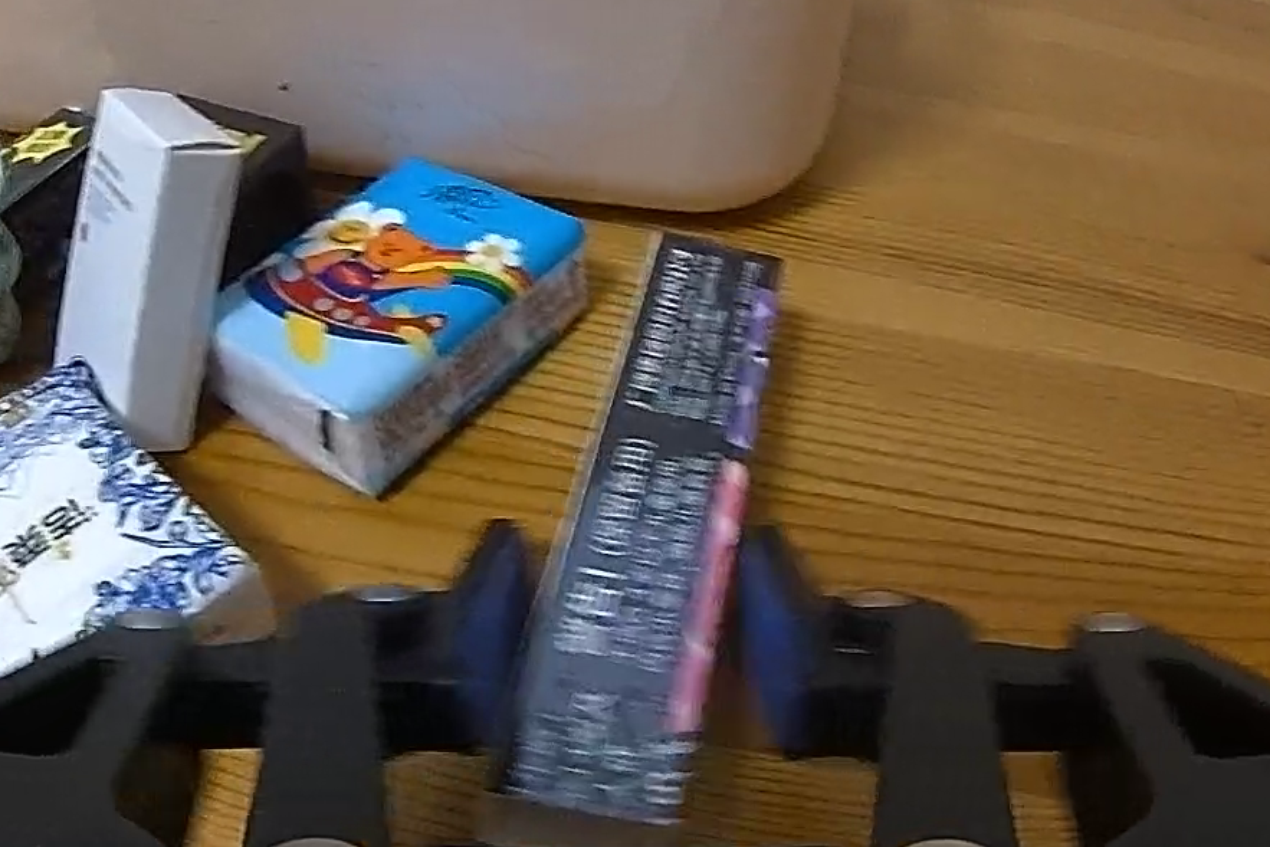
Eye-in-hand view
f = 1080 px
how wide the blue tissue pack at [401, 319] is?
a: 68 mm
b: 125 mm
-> a: 68 mm
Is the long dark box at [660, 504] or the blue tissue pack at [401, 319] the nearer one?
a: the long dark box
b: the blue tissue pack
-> a: the long dark box
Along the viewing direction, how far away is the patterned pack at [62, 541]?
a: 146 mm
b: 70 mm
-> a: 146 mm
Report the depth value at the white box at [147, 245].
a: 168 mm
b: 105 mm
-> a: 168 mm
